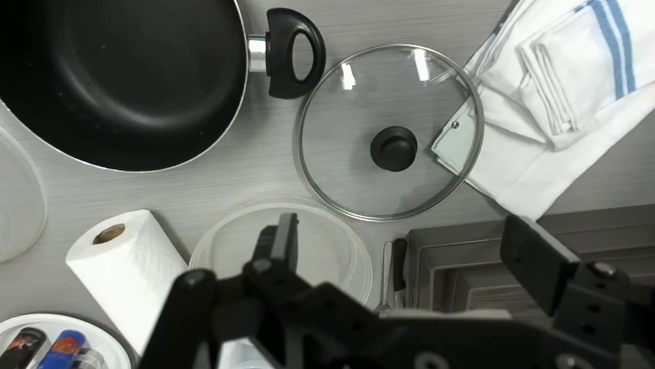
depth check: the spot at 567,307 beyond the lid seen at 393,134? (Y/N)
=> N
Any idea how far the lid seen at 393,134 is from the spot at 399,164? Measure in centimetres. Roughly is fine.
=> around 4 cm
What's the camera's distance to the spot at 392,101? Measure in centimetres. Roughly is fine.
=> around 49 cm
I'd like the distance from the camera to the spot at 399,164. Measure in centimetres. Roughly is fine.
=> around 47 cm
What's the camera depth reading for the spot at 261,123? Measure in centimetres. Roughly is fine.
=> around 49 cm
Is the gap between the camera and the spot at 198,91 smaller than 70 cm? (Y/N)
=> Y
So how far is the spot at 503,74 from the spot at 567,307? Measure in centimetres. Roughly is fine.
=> around 43 cm
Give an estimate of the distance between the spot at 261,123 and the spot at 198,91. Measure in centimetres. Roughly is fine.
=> around 8 cm
